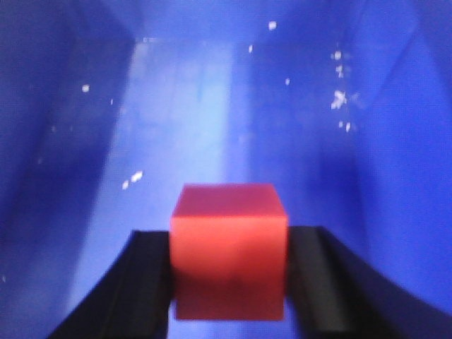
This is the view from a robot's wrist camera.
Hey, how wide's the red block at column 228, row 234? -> Close to 3.3 cm.
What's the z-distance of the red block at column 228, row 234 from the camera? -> It's about 9.8 cm away.
